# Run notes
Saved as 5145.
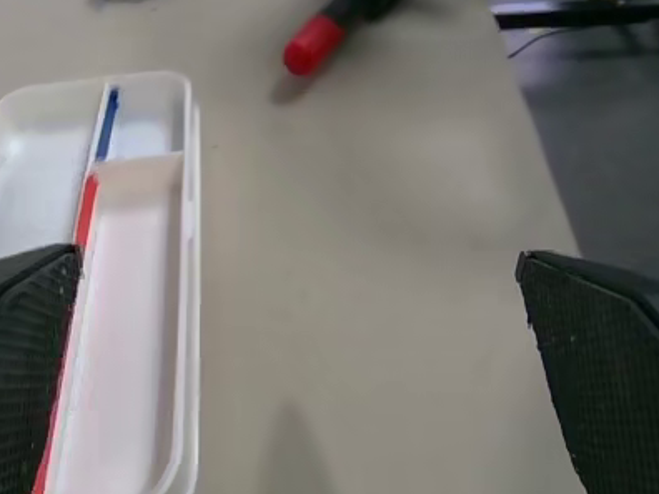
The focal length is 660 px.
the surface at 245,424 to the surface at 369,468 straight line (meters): 0.034
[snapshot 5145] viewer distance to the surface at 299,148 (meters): 0.252
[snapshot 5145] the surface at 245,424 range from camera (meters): 0.174
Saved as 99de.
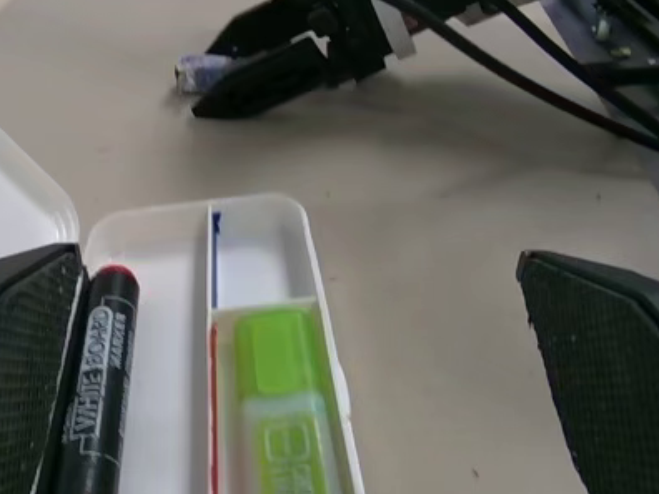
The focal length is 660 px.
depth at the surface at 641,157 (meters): 0.296
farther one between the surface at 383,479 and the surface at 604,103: surface at 604,103
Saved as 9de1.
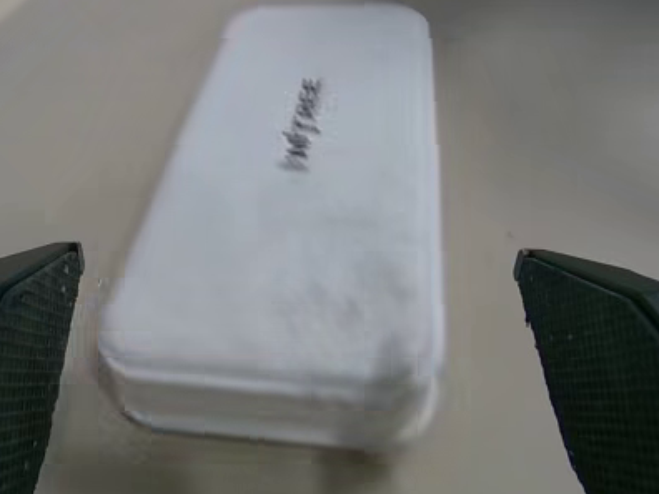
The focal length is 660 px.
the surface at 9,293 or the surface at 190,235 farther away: surface at 190,235
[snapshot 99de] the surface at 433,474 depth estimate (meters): 0.188
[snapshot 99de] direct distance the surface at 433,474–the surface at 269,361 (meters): 0.056
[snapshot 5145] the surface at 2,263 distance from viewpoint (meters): 0.082
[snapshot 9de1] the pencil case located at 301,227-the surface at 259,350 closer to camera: surface at 259,350
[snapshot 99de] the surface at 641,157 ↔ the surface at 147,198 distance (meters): 0.216
